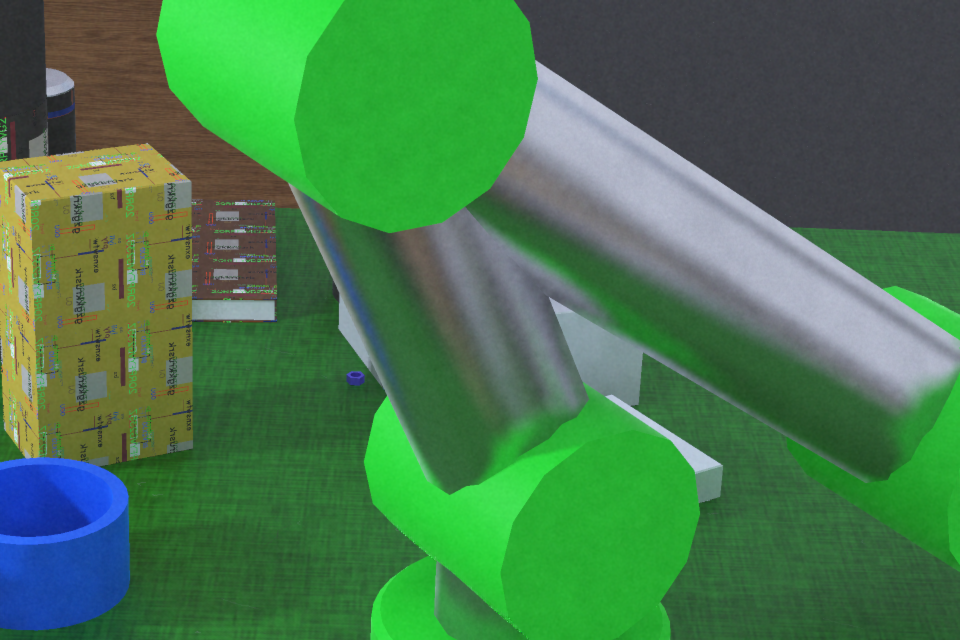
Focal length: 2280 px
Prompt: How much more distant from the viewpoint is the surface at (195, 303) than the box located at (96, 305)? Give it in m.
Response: 0.22 metres

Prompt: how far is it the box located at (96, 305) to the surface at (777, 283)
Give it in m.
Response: 0.41 metres

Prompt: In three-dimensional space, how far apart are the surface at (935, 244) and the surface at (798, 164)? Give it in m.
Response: 2.13 metres

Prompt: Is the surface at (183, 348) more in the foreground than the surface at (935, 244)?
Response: yes

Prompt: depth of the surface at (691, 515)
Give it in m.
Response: 1.04 metres

